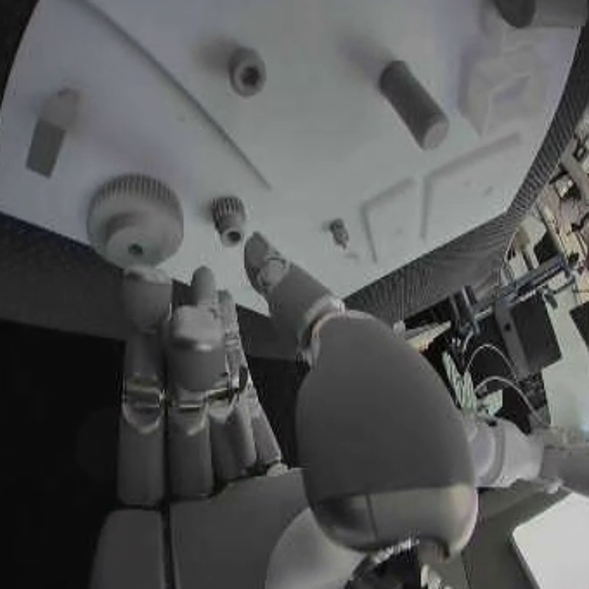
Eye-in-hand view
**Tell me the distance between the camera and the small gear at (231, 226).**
13.9cm

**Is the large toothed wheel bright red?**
No, the large toothed wheel is grey.

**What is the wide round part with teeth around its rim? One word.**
Gear

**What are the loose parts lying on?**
A pale, flat board or tray

